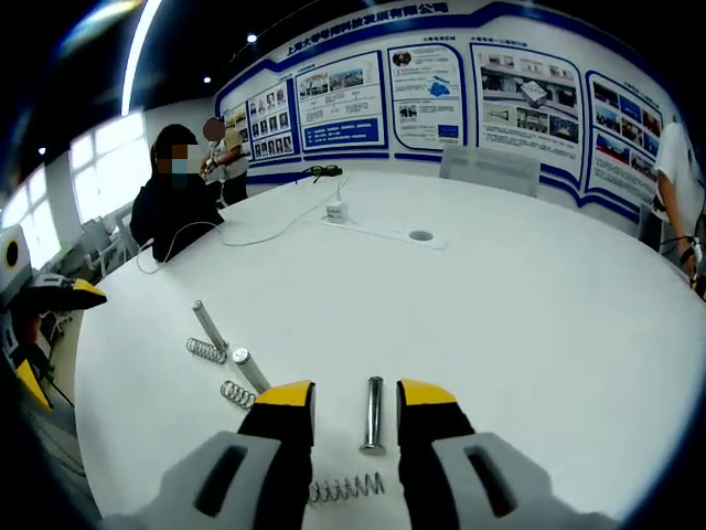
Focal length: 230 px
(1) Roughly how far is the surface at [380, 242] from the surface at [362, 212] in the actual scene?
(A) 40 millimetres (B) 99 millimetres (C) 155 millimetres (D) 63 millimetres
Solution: C
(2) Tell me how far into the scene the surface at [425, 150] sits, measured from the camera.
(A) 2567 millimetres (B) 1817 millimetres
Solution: B
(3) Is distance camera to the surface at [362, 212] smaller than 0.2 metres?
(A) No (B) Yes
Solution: A
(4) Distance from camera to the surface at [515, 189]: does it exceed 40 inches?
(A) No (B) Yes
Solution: A
